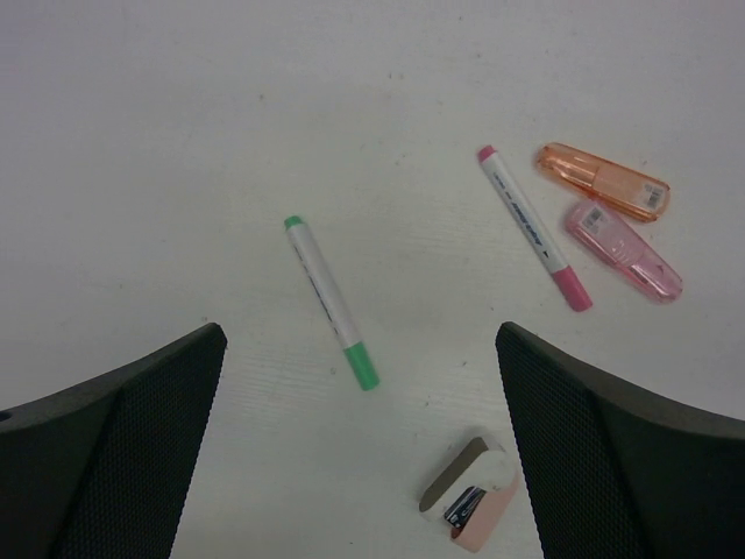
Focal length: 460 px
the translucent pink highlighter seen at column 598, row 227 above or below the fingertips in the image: above
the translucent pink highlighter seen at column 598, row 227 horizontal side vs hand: right
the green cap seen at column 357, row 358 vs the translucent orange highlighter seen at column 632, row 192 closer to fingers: the green cap
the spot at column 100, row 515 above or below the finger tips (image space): below
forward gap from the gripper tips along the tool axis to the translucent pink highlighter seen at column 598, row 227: 13.3 cm
